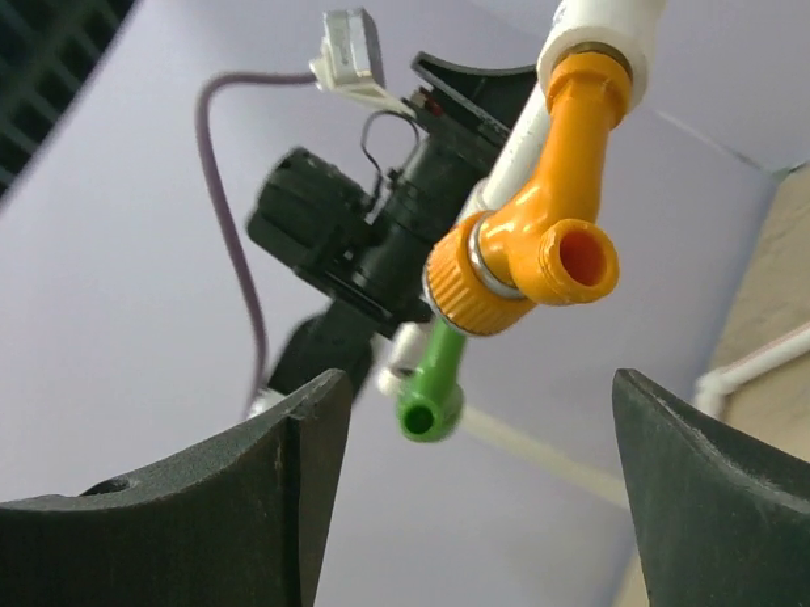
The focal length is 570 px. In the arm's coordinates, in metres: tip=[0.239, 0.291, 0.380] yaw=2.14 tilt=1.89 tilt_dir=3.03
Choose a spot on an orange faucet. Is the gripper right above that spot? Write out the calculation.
Orange faucet: at (518, 249)
Where the gripper would land: right of the image
Offset right in the image ≈ 0.035 m, ignoring height (the point only appears left of the landing spot because of the viewpoint)
Offset up in the image ≈ 0.007 m
Image right, in the arm's axes = (cos(yaw), sin(yaw)) = (cos(2.14), sin(2.14)) = (-0.539, 0.842)
Image up, in the arm's axes = (-sin(yaw), cos(yaw)) = (-0.842, -0.539)
Move = offset right × image right + offset up × image up = 0.035 × (-0.539, 0.842) + 0.007 × (-0.842, -0.539) = (-0.025, 0.026) m
New position = tip + move = (0.239, 0.291) + (-0.025, 0.026) = (0.214, 0.317) m
Length of the move = √((-0.025)² + 0.026²) = 0.036 m
Lined up (within 0.02 m)? 0.036 ≥ 0.02, so no
